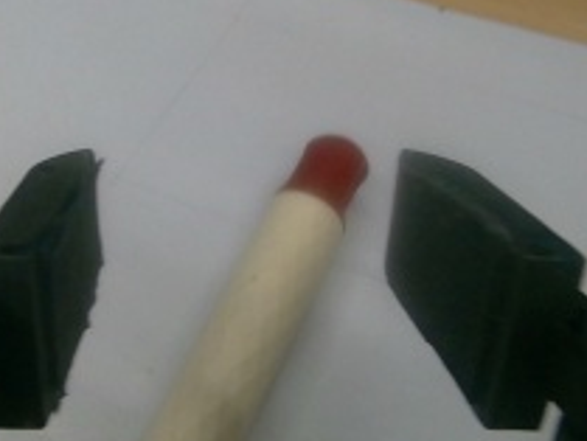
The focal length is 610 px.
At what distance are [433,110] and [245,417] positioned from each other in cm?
14.5

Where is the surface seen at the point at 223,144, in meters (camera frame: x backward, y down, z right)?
(-0.218, -0.027, -0.026)

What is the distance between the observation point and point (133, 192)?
200 mm

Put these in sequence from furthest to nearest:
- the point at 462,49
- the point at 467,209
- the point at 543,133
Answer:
the point at 462,49, the point at 543,133, the point at 467,209

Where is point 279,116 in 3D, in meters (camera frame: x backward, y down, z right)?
(-0.230, -0.039, -0.006)

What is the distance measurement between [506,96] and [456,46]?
0.034 meters

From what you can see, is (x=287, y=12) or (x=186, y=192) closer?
(x=186, y=192)

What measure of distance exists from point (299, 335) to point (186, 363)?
3.7 centimetres

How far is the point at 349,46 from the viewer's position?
0.856 feet

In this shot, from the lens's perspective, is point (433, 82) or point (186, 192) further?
point (433, 82)

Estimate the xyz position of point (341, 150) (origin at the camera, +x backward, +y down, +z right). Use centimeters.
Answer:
(-19.1, -2.2, 1.4)

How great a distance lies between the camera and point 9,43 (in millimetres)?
237

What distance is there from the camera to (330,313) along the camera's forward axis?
0.184 meters

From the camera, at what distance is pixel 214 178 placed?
0.208m

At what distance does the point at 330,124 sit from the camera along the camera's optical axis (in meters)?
0.231

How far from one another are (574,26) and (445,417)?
23.2 cm

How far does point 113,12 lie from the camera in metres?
0.256

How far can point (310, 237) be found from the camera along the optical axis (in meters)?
0.173

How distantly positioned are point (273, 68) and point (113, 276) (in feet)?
0.369

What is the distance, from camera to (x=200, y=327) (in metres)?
0.175

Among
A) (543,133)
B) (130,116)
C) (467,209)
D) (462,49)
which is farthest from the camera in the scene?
(462,49)

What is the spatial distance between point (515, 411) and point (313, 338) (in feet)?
0.319

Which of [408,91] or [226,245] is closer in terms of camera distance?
[226,245]
